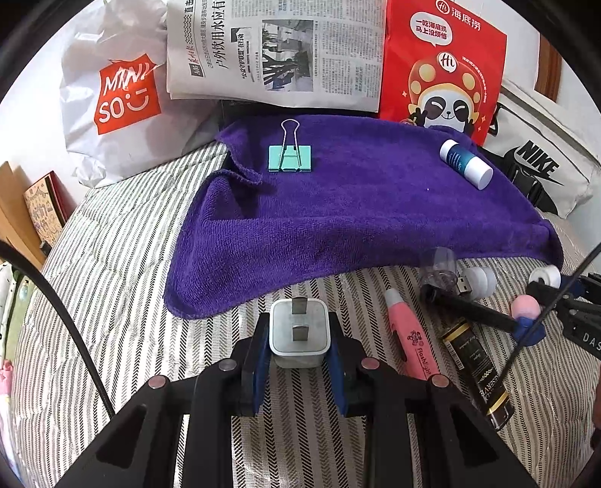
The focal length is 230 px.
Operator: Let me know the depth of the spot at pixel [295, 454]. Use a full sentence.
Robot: From the lens, the spot at pixel [295, 454] is about 7.6 cm away.
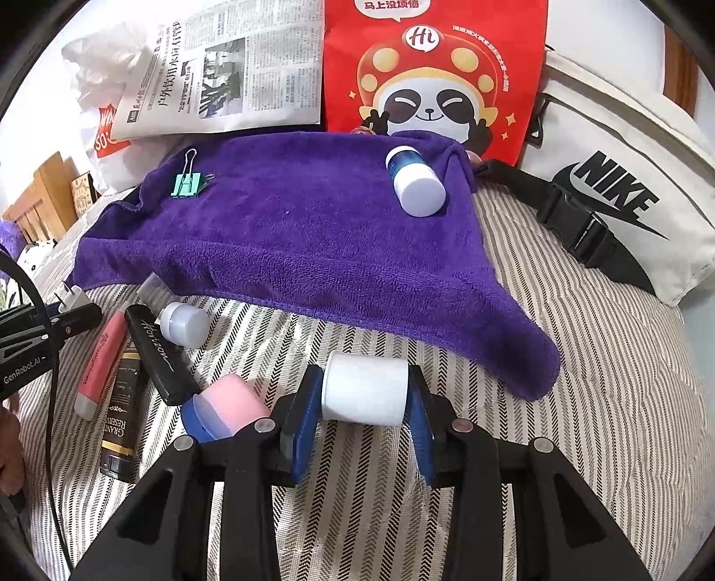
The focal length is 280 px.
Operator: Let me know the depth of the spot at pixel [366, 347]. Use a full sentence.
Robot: From the lens, the spot at pixel [366, 347] is about 13.4 cm away.
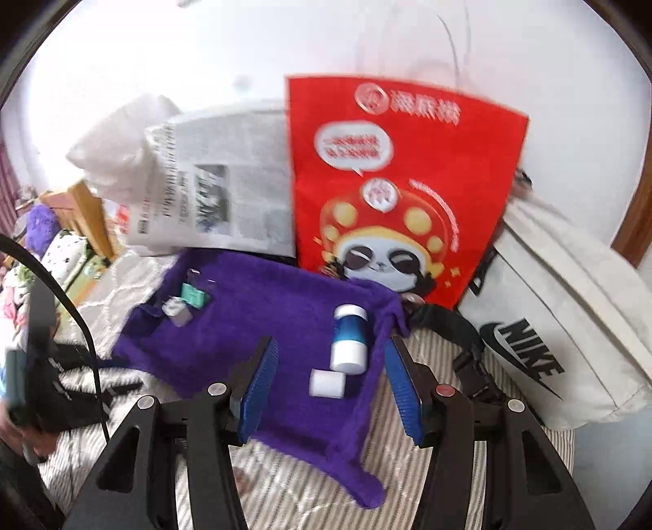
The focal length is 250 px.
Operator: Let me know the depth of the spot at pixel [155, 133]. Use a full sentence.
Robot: From the lens, the spot at pixel [155, 133] is about 26.8 cm away.
